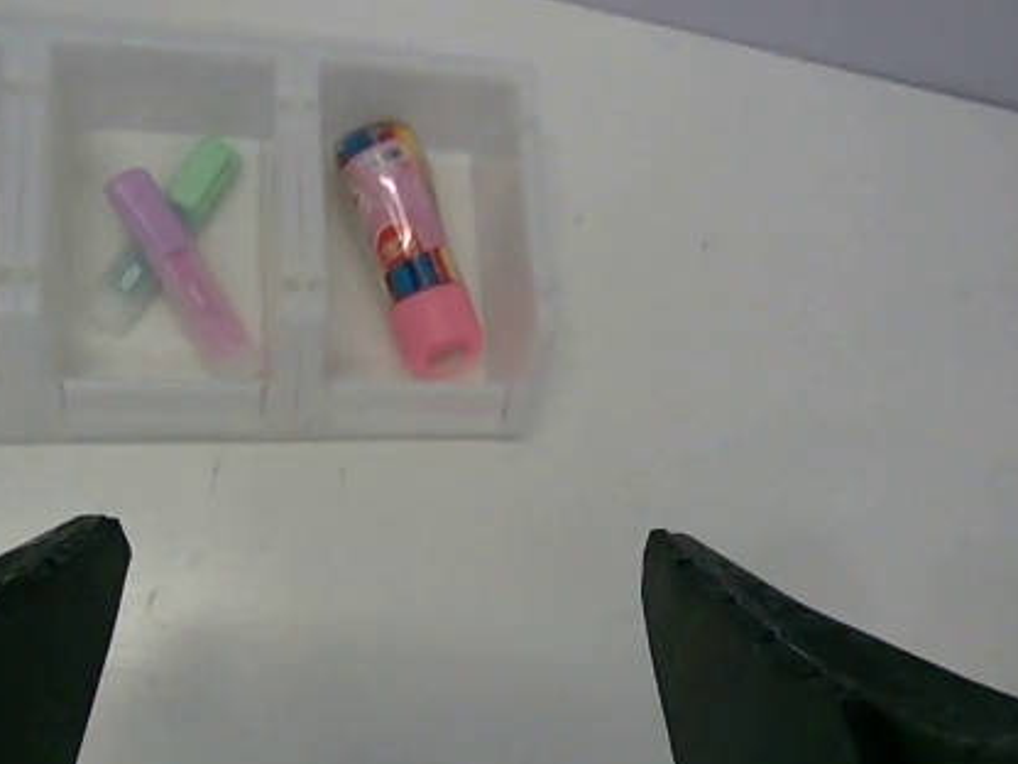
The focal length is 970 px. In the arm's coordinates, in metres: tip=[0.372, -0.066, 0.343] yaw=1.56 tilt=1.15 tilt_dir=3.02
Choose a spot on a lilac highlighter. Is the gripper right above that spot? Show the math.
Lilac highlighter: at (196, 295)
Where the gripper would land: (241, 640)
Gap right in the image ≈ -0.032 m
Gap up in the image ≈ 0.167 m
Image right, in the arm's axes = (cos(yaw), sin(yaw)) = (cos(1.56), sin(1.56)) = (0.011, 1.000)
Image up, in the arm's axes = (-sin(yaw), cos(yaw)) = (-1.000, 0.011)
Move = gap right × image right + gap up × image up = -0.032 × (0.011, 1.000) + 0.167 × (-1.000, 0.011) = (-0.167, -0.030) m
New position = tip + move = (0.372, -0.066) + (-0.167, -0.030) = (0.205, -0.096) m
Distance to move = √((-0.167)² + (-0.030)²) = 0.170 m
Lined up (within 0.02 m)? 0.170 ≥ 0.02, so no
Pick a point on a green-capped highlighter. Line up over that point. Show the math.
Green-capped highlighter: at (126, 292)
Where the gripper would land: (241, 640)
Gap right in the image ≈ -0.067 m
Gap up in the image ≈ 0.169 m
Image right, in the arm's axes = (cos(yaw), sin(yaw)) = (cos(1.56), sin(1.56)) = (0.011, 1.000)
Image up, in the arm's axes = (-sin(yaw), cos(yaw)) = (-1.000, 0.011)
Move = gap right × image right + gap up × image up = -0.067 × (0.011, 1.000) + 0.169 × (-1.000, 0.011) = (-0.170, -0.065) m
New position = tip + move = (0.372, -0.066) + (-0.170, -0.065) = (0.202, -0.131) m
Distance to move = √((-0.170)² + (-0.065)²) = 0.182 m
Lined up before moving (within 0.02 m)? 0.182 ≥ 0.02, so no
